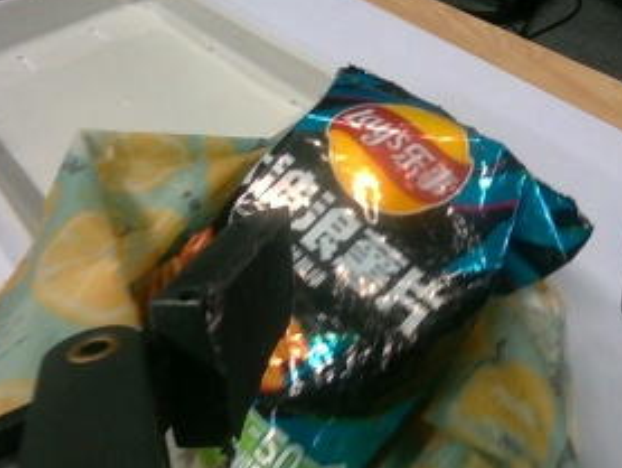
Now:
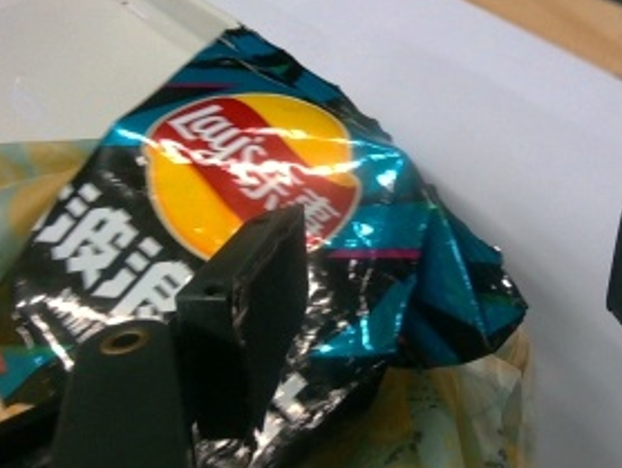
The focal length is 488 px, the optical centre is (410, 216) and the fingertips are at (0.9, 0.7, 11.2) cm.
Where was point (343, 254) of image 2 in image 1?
[461, 207]
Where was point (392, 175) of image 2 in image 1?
[494, 157]
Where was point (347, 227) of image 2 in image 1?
[464, 189]
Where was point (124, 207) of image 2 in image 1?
[311, 169]
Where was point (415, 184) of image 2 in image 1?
[511, 162]
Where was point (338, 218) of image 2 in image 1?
[458, 183]
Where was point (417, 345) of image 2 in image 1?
[508, 272]
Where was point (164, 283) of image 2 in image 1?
[338, 221]
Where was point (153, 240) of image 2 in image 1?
[330, 193]
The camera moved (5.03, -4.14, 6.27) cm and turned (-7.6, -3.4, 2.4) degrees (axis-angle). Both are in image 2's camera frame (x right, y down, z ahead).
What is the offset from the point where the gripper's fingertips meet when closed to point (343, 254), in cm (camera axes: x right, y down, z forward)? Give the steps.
Same point in image 1: (461, 207)
Lens distortion: small
Corrected for the turn = (461, 207) rotated by (7.6, 3.4, -2.4) degrees = (489, 139)
Parallax in x = 489 - 343 = 146 px
Pixels from centre = 489 - 410 = 79 px
Depth = (focal length * move right - pixels from centre * move ahead) / parallax = (488 * 5.03 - 79 * 6.27) / 146 = (2454.64 - 495.33) / 146 = 1959.31 / 146 = 13.4 cm
Right of the camera = (x - centre x) * depth / focal length = (343 - 410) * 13.4 / 488 = -1.8 cm
Down from the camera = (y - centre y) * depth / focal length = (254 - 216) * 13.4 / 488 = 1.0 cm
Offset = (right, down, depth) - fingertips = (-1.8, 1.0, 13.4) - (0.9, 0.7, 11.2) = (-2.7, 0.3, 2.2) cm
Would the fingertips close on that exact spot? no
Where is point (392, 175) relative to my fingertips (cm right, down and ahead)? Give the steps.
Same point in image 1: (494, 157)
Lens distortion: small
Corrected for the turn = (494, 157) rotated by (7.6, 3.4, -2.4) degrees = (523, 84)
Parallax in x = 523 - 392 = 131 px
Pixels from centre = 523 - 410 = 113 px
Depth = (focal length * move right - pixels from centre * move ahead) / parallax = (488 * 5.03 - 113 * 6.27) / 131 = (2454.64 - 708.51) / 131 = 1746.13 / 131 = 13.3 cm
Right of the camera = (x - centre x) * depth / focal length = (392 - 410) * 13.3 / 488 = -0.5 cm
Down from the camera = (y - centre y) * depth / focal length = (175 - 216) * 13.3 / 488 = -1.1 cm
Offset = (right, down, depth) - fingertips = (-0.5, -1.1, 13.3) - (0.9, 0.7, 11.2) = (-1.4, -1.8, 2.1) cm
Would the fingertips close on that exact spot? no
